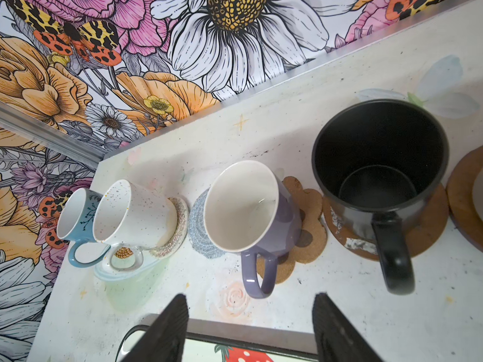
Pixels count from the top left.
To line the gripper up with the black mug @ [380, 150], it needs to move 12.7 centimeters to the right.
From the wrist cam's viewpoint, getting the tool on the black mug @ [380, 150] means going up.
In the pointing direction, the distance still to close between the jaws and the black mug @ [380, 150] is 13.0 centimeters.
